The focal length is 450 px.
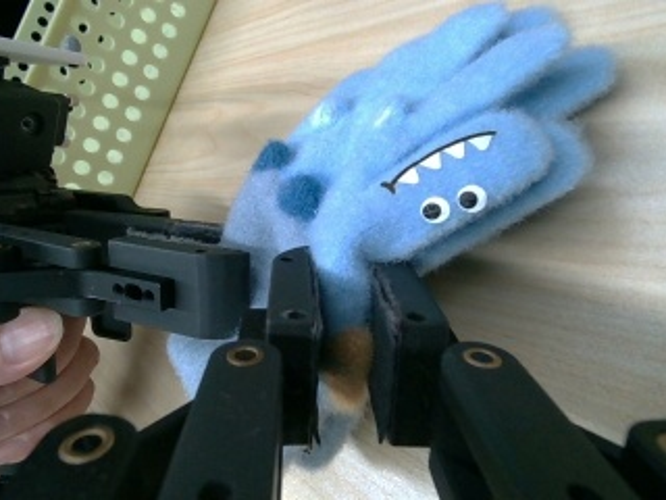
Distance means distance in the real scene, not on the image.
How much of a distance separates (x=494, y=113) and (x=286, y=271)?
4.7 centimetres

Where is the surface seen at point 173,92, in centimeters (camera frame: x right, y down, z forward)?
(-10.8, -10.6, 29.6)

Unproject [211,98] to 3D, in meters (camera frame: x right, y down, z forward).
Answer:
(-0.072, -0.089, 0.262)

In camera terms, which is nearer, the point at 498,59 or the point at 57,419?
the point at 498,59

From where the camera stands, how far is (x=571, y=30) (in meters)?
0.117

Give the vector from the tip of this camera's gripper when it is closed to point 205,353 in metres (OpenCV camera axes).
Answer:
(-0.034, 0.023, 0.012)

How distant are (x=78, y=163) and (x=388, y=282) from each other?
0.249 meters

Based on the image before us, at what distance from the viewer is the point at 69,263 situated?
0.380ft

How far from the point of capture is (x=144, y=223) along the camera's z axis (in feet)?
0.511

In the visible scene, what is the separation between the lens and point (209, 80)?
0.272 meters

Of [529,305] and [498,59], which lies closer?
[498,59]

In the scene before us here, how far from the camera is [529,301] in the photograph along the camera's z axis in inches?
4.33

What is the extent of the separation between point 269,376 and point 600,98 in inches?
3.61

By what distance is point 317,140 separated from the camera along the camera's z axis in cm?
11.1

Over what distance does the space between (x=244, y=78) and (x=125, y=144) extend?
96mm

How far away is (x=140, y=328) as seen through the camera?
232 mm

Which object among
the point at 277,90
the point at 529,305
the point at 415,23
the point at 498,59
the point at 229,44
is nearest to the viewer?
the point at 498,59

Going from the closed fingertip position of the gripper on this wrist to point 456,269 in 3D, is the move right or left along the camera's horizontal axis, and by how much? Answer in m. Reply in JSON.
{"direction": "right", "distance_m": 0.035}

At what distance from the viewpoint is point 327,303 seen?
0.088 metres

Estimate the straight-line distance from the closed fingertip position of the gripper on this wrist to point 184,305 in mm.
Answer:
38

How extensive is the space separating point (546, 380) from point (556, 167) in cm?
4.8

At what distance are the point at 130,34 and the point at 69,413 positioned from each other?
0.727 ft

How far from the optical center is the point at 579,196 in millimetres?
110

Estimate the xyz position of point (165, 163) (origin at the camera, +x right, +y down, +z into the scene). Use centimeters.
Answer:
(-10.6, -5.5, 27.8)

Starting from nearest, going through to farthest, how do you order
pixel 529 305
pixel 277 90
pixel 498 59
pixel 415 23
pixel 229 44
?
pixel 498 59
pixel 529 305
pixel 415 23
pixel 277 90
pixel 229 44

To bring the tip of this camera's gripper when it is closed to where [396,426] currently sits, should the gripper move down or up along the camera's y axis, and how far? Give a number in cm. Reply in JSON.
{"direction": "down", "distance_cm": 2.2}

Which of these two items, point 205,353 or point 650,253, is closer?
point 650,253
